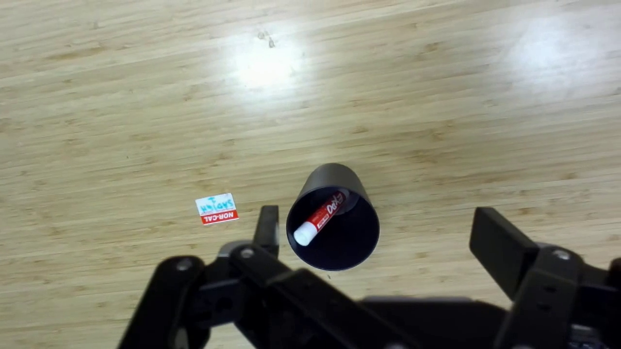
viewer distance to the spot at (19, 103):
0.444 m
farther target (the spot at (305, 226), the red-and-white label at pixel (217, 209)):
the red-and-white label at pixel (217, 209)
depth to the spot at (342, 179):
0.355 m
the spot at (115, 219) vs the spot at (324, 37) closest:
the spot at (324, 37)
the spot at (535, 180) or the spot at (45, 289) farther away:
the spot at (45, 289)
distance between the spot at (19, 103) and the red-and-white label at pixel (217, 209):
0.277 m
